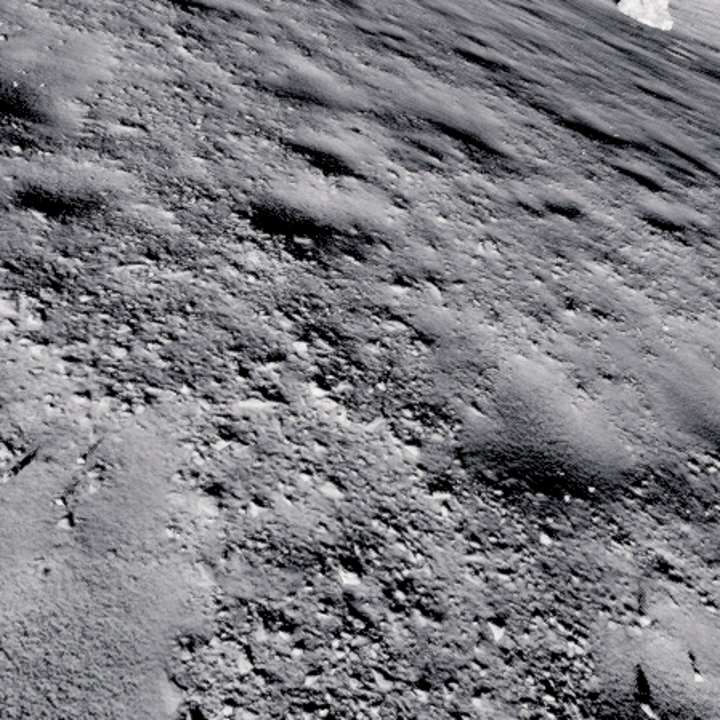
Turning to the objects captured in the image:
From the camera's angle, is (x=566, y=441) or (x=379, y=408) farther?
(x=566, y=441)

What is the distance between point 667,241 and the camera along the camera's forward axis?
16.2ft

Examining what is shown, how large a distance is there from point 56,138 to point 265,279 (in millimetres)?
1791

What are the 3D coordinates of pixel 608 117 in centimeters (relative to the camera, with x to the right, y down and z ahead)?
(371, -362, 726)

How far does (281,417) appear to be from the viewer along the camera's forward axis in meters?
2.45

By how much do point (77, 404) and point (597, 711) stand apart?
238 centimetres

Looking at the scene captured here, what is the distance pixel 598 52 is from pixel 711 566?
11.3 m

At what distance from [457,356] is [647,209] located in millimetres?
3793

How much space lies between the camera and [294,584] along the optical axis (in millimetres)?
2000

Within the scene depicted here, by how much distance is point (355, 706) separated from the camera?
1803 millimetres

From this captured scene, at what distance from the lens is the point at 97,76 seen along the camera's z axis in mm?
4069

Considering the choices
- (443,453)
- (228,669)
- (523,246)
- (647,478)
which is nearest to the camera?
(228,669)

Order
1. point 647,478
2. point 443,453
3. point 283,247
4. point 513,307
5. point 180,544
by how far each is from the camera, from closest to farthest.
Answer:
point 180,544 → point 443,453 → point 647,478 → point 283,247 → point 513,307

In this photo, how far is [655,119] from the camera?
7934 mm

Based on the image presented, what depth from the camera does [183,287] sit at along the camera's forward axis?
2.83m

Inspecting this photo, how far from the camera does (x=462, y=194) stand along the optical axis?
14.4 ft

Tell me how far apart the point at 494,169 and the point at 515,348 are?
2.54 m

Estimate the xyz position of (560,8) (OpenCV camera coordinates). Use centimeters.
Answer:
(524, -918, 1257)

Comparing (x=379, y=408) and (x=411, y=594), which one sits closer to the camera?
(x=411, y=594)

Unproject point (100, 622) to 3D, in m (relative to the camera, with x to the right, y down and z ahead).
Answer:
(-0.84, 0.85, 1.78)

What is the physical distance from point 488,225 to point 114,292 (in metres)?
2.87

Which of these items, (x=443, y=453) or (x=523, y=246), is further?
(x=523, y=246)

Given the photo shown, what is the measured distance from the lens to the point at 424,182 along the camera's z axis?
172 inches
